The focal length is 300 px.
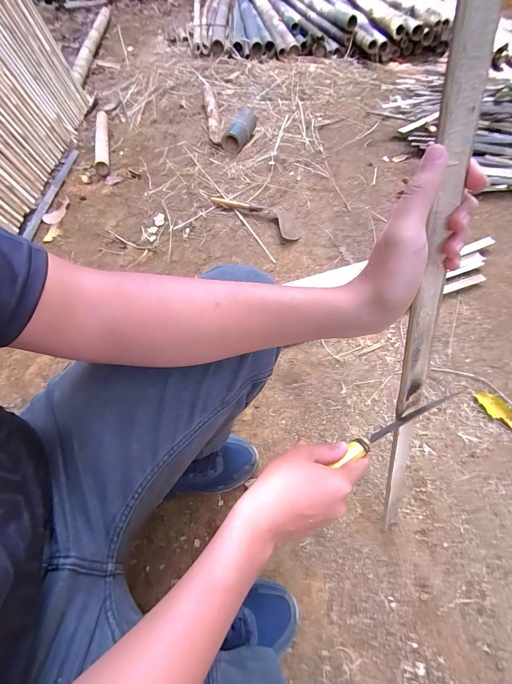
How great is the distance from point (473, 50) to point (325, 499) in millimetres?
354

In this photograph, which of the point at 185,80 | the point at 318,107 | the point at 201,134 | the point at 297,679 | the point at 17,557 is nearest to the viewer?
the point at 17,557

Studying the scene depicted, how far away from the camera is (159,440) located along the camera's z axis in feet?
1.115

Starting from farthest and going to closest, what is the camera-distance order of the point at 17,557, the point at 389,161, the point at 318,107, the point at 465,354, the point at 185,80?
the point at 185,80, the point at 318,107, the point at 389,161, the point at 465,354, the point at 17,557

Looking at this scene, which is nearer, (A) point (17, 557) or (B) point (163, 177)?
(A) point (17, 557)

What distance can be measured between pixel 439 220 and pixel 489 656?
0.717 m

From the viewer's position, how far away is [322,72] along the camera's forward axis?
1953 millimetres

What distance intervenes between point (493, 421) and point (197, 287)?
31.00 inches

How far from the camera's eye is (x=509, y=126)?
1.329 metres

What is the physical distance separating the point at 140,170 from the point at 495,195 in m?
1.500

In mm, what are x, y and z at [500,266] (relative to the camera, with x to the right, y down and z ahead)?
(808, -248, 998)

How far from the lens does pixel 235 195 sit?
1256 mm

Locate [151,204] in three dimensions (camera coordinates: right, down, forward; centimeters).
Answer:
(-42.1, -55.1, 121.8)

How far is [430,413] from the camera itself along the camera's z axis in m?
0.727

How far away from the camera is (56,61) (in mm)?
1703

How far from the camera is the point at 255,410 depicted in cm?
74.5

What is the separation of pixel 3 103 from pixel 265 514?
5.987ft

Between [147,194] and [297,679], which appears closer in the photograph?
[297,679]

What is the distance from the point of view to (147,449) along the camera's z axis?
34.1 centimetres

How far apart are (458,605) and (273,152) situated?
164.5cm

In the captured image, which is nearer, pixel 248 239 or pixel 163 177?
pixel 248 239

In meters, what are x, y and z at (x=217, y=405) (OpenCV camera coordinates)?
(-0.044, 0.073, 0.349)

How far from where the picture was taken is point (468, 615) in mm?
536
